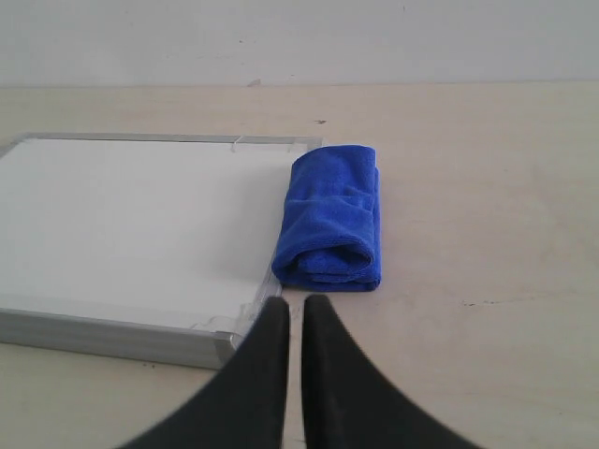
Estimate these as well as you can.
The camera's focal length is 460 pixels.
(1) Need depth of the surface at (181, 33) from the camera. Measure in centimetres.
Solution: 67.7 centimetres.
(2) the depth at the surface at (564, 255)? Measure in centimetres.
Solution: 35.9 centimetres.
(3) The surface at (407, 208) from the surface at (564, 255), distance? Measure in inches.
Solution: 5.1 inches.
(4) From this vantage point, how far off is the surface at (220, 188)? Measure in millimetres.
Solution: 477 millimetres.
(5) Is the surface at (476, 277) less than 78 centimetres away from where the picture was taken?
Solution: Yes.
